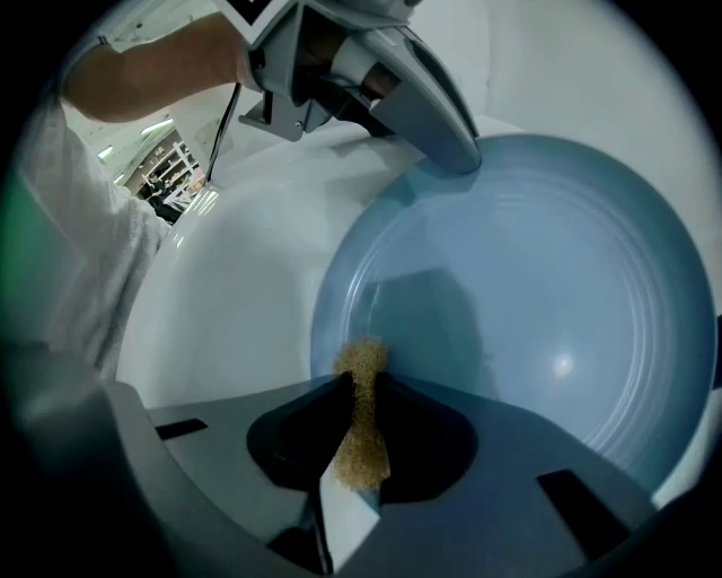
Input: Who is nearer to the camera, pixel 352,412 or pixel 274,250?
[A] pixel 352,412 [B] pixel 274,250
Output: A
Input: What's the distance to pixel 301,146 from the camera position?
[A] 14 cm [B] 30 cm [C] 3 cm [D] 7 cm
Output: A
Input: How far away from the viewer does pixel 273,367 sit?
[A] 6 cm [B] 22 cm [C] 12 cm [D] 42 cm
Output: C
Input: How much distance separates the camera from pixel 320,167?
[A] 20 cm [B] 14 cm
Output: B
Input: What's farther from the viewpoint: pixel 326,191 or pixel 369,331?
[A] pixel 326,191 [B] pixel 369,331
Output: A
